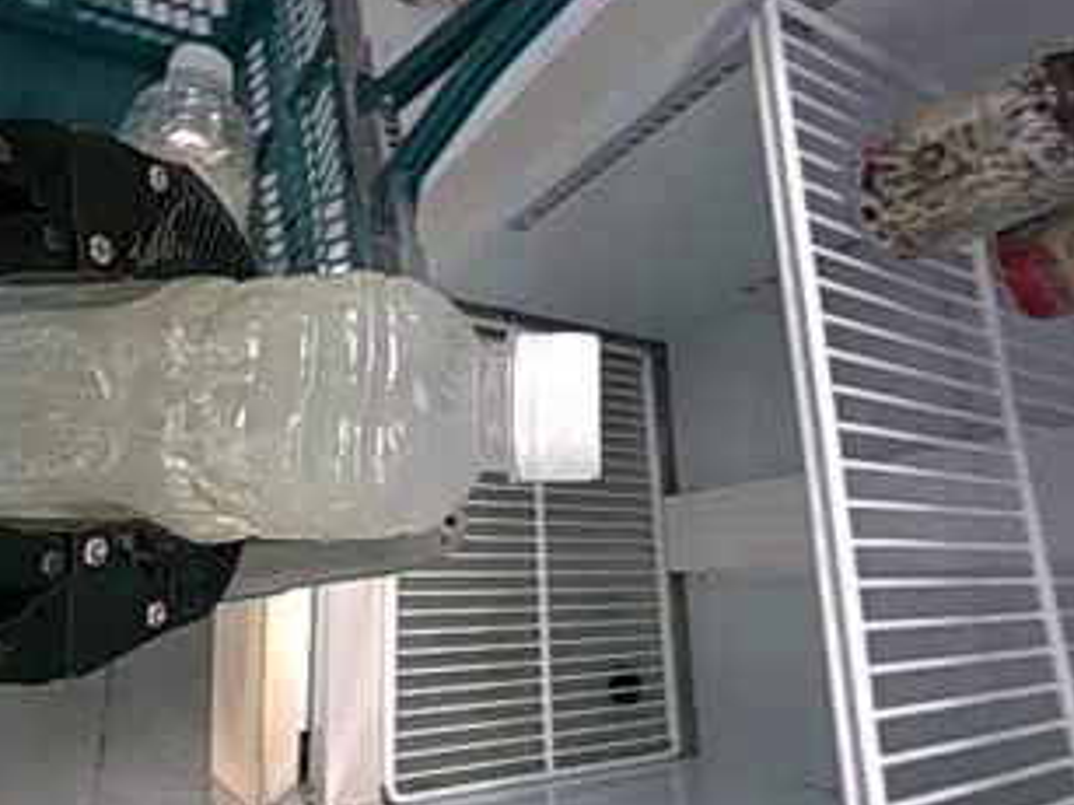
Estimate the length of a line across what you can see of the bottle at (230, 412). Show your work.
Actual size ≈ 5.1 cm
Opposite edges: (227, 280), (233, 536)
Size in pixels = √((233 − 227)² + (536 − 280)²) = 256 px
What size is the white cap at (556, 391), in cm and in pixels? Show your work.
Actual size ≈ 3.0 cm
Opposite edges: (556, 334), (556, 481)
Size in pixels = 481 − 334 = 147 px
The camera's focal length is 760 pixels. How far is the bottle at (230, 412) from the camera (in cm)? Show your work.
Depth = focal length × actual size ÷ size in pixels = 760 × 5.1 ÷ 256 = 15.1 cm
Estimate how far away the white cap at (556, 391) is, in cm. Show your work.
Depth = focal length × actual size ÷ size in pixels = 760 × 3.0 ÷ 147 = 15.5 cm
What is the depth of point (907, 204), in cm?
35.3
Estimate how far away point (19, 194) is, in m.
0.12
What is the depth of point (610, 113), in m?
0.49
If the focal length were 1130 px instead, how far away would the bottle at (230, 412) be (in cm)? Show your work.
Depth = focal length × actual size ÷ size in pixels = 1130 × 5.1 ÷ 256 = 22.5 cm
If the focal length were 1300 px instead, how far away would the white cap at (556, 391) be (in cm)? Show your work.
Depth = focal length × actual size ÷ size in pixels = 1300 × 3.0 ÷ 147 = 26.5 cm
